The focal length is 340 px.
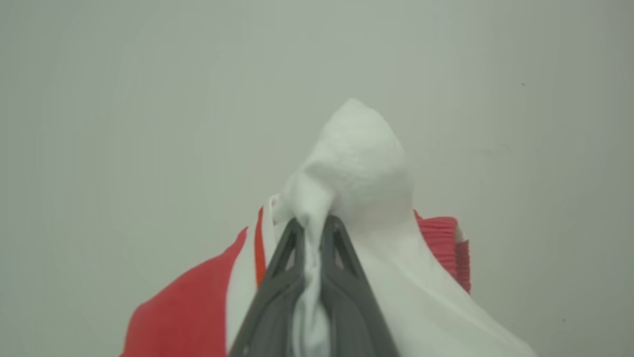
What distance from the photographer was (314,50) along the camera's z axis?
0.39 m

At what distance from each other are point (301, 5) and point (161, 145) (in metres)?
0.23

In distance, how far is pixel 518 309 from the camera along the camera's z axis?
0.37m

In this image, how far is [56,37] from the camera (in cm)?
36.6

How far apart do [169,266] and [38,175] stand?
0.18m

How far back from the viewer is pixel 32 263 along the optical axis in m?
0.36

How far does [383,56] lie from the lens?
395mm

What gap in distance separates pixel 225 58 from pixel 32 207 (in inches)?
11.15

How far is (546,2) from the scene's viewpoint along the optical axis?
399 mm

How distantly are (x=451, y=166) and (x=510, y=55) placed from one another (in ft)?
0.46

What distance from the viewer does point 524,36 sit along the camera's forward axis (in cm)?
39.6

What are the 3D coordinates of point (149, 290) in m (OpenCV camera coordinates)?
(-0.209, 0.139, 0.396)

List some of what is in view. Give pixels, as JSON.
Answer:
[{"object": "garment", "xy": [361, 161]}]

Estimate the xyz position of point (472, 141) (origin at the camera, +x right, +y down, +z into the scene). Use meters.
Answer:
(0.175, -0.041, 0.390)

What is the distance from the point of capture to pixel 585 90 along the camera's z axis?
39.3 cm
